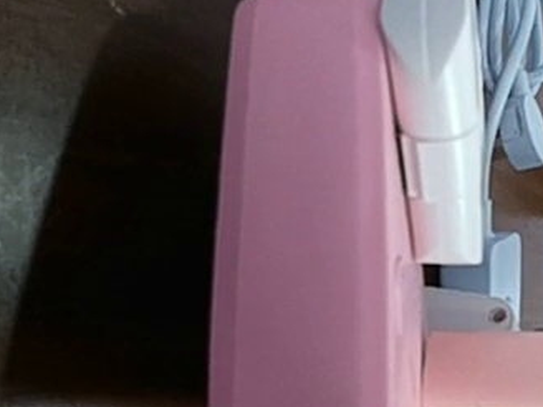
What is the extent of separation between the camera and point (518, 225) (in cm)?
32.3

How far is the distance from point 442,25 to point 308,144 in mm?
29

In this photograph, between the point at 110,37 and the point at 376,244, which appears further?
the point at 110,37

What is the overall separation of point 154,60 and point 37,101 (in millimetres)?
34

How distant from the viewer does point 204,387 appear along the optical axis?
0.495 feet

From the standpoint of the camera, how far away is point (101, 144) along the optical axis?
0.128 m

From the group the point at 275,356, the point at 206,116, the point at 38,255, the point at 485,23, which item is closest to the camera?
the point at 275,356

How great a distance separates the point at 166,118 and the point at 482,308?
11.2 centimetres

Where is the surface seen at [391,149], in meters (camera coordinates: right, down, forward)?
(0.019, -0.009, 0.088)

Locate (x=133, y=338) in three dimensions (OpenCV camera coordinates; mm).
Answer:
(-35, 33, 135)

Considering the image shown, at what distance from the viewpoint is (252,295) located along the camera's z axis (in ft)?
0.266

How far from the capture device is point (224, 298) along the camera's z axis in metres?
0.082

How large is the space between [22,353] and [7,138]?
0.155 ft

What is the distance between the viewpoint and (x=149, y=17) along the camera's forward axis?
13.6 cm

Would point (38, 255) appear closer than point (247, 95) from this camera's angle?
No

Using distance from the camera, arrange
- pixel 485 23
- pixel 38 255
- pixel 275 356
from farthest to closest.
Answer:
1. pixel 485 23
2. pixel 38 255
3. pixel 275 356

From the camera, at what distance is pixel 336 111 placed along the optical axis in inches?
3.37

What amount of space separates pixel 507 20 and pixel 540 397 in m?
0.208

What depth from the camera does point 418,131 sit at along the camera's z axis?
0.091m

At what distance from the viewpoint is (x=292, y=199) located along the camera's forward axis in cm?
8.4

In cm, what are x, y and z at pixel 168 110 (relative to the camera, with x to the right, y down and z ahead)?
(-2.7, -2.4, 14.1)

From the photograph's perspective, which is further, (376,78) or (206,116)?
(206,116)
